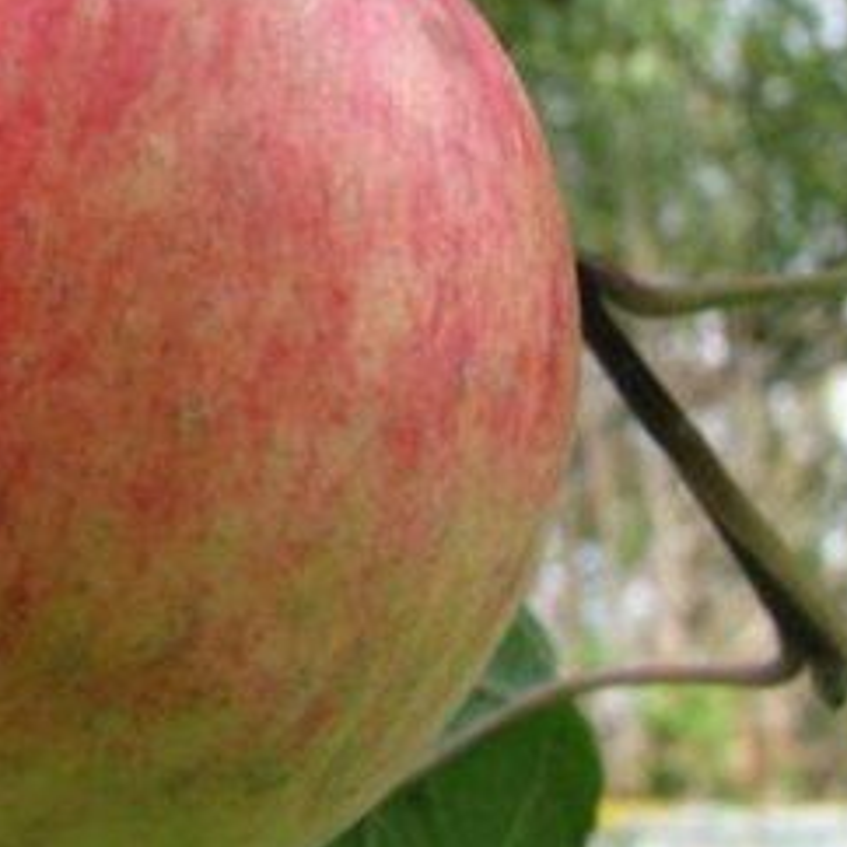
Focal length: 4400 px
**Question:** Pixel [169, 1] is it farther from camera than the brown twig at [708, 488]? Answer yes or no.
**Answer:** no

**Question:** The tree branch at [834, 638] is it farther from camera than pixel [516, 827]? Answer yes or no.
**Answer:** no

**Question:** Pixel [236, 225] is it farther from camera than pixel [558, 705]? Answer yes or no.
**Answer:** no

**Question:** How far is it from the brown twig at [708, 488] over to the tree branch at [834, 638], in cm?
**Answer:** 1.9

